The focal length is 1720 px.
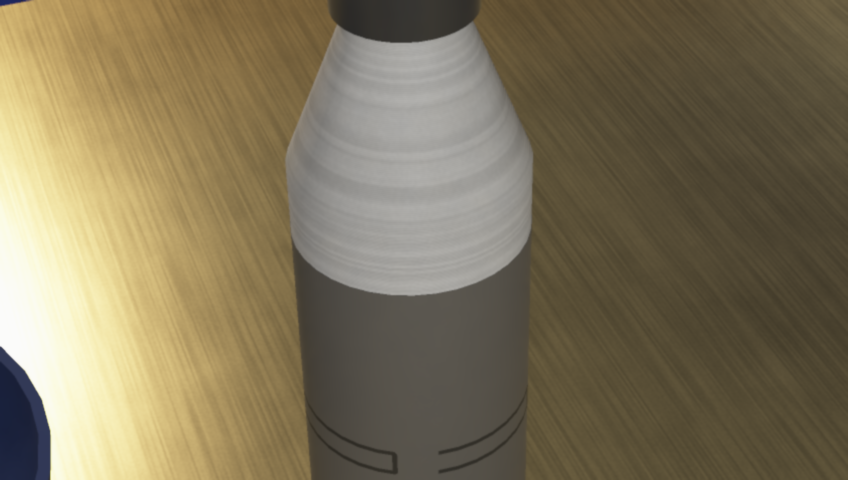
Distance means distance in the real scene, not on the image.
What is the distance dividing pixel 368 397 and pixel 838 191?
22.5 cm

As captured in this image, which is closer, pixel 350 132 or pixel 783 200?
pixel 350 132

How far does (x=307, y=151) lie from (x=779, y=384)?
17.9 centimetres

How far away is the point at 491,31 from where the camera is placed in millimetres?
615

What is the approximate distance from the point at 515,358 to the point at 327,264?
5.1 cm

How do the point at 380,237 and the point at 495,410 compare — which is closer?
the point at 380,237

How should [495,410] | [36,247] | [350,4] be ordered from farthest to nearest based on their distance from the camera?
[36,247]
[495,410]
[350,4]

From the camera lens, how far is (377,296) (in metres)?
0.348

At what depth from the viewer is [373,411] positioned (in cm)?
36.8

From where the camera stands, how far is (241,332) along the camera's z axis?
0.487 metres

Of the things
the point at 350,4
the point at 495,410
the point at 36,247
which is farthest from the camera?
the point at 36,247

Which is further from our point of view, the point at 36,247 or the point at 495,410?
the point at 36,247

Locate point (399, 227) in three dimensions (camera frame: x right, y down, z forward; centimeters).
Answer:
(-0.5, -0.2, 33.7)

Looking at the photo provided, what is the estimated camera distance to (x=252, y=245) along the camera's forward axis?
51.9 centimetres

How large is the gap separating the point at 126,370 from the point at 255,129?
0.121m

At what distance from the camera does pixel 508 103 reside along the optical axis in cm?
34.8

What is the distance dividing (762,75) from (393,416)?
27.0cm

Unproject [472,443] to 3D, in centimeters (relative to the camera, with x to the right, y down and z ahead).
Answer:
(1.1, 4.4, 37.7)

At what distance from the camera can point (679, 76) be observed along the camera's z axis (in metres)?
0.589

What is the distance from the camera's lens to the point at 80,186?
54.5 centimetres

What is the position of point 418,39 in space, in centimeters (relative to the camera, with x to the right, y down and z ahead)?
(-0.1, -3.8, 32.3)

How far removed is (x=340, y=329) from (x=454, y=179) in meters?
0.044

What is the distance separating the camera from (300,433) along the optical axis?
45.4 centimetres
